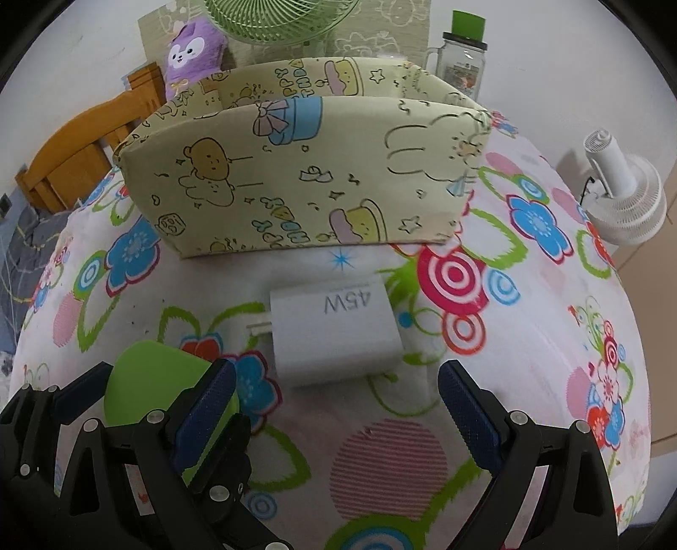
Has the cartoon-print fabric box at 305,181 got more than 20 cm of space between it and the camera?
no
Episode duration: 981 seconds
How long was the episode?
981 seconds
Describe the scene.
A black gripper reaches over a table with a colourful floral cloth, where a white charger-like block lies in front of a cream box printed with cartoons. Behind the box are a green fan, a purple plush toy and a clear bottle with a green cap. A wooden chair or bed frame stands to the left, and a white fan is on the right.
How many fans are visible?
There are two fans visible.
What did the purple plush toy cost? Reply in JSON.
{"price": null, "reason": "can't tell from the photo"}
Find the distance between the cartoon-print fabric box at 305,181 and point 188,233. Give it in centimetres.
8.2 cm
